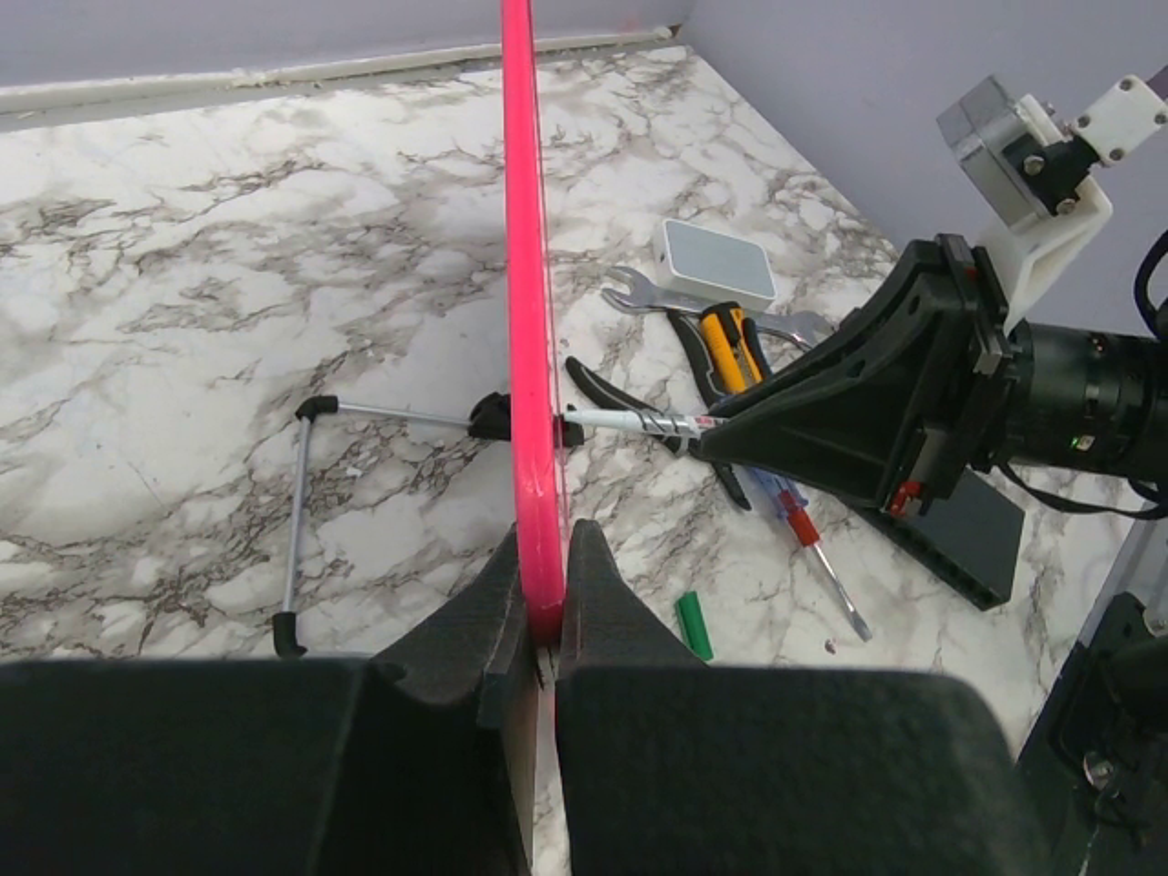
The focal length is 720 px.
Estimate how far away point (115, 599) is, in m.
0.329
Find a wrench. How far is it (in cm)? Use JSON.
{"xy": [805, 327], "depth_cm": 63.5}
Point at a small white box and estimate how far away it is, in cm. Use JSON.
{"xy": [703, 263], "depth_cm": 59.5}
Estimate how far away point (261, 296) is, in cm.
44.4
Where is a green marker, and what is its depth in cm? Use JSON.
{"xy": [687, 603], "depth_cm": 43.5}
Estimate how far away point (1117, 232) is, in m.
0.669
